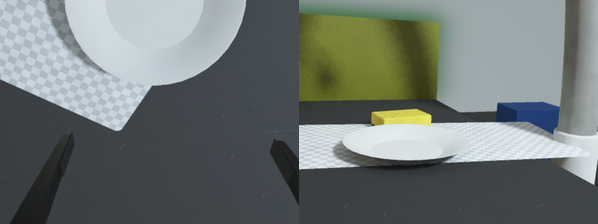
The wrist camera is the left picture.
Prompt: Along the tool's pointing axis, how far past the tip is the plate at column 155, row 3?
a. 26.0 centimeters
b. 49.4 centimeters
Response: a

